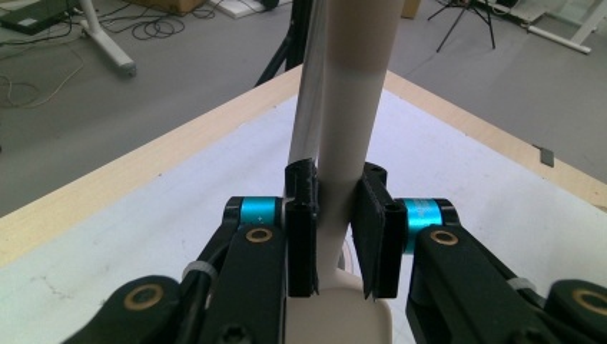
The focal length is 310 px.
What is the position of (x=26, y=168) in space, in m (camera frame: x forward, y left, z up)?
(1.097, 0.987, 0.013)

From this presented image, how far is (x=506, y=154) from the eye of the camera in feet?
1.70

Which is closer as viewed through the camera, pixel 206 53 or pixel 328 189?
pixel 328 189

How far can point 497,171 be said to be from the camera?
0.47 m

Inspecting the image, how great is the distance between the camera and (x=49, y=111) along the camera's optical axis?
1.28 metres

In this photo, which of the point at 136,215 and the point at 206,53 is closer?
the point at 136,215

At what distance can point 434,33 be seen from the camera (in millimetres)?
2370

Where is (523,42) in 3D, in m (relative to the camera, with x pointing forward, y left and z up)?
(2.536, -1.806, 1.067)

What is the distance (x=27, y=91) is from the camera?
1.34 meters

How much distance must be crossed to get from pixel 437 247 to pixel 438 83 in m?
2.07

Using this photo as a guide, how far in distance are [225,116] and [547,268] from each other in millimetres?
469

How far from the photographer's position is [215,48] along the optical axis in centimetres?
178.7

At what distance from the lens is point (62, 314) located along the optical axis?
10.40 inches

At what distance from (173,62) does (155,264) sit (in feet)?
5.21

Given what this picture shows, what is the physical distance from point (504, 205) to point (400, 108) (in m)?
0.22

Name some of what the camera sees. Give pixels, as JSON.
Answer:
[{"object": "blade", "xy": [337, 316]}]

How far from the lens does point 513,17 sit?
2.79m

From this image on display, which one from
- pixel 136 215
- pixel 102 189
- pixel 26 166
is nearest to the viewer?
pixel 136 215
